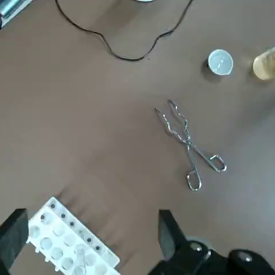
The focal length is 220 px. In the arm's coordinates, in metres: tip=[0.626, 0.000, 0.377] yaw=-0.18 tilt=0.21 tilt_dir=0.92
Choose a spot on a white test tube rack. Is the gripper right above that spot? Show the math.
White test tube rack: at (72, 240)
Going straight down, the gripper lands at: (90, 171)
Error right in the picture ≈ -0.035 m
Error up in the picture ≈ -0.125 m
Picture right, in the arm's axes = (cos(yaw), sin(yaw)) = (cos(-0.18), sin(-0.18)) = (0.984, -0.179)
Picture up, in the arm's axes = (-sin(yaw), cos(yaw)) = (0.179, 0.984)
Move = error right × picture right + error up × picture up = -0.035 × (0.984, -0.179) + (-0.125) × (0.179, 0.984) = (-0.057, -0.117) m
Target = tip + move = (0.626, 0.000) + (-0.057, -0.117) = (0.569, -0.117) m
Length of the move = √((-0.057)² + (-0.117)²) = 0.130 m
Lined up (within 0.02 m)? 0.130 ≥ 0.02, so no
